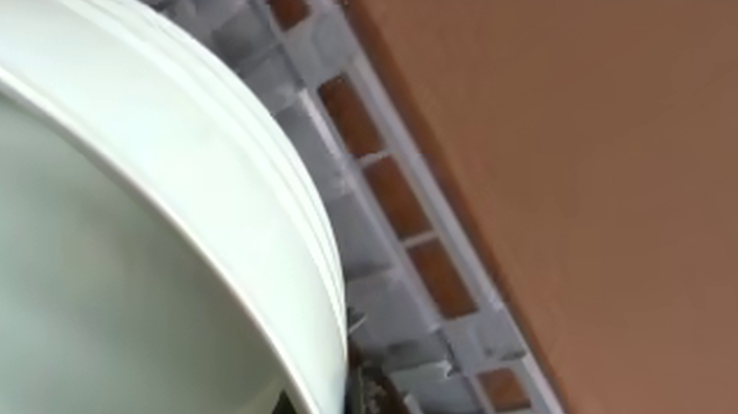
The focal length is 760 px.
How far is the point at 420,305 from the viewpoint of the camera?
450mm

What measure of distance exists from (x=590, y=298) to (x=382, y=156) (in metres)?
0.24

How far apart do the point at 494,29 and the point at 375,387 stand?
0.49 meters

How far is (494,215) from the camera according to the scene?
1.957 ft

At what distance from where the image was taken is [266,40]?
0.43m

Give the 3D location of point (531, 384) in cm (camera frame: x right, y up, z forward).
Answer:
(9.1, -9.8, 44.1)

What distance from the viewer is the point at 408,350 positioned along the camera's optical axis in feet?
1.54

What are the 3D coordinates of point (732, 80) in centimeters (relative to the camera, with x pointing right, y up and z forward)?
(23.3, 8.2, 48.8)

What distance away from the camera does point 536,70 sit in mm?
541

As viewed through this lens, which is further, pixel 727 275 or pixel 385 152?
pixel 727 275

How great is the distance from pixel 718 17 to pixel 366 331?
297mm

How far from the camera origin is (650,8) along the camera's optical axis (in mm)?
491

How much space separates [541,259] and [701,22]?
210 millimetres

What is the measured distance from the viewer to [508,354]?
44.1 cm

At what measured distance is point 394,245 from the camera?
444mm

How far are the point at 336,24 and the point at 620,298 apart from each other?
1.019 ft

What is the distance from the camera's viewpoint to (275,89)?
0.44 meters

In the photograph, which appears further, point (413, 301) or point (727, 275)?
point (727, 275)

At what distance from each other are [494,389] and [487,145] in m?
0.20

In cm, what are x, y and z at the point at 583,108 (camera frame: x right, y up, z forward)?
(15.1, 7.1, 53.7)
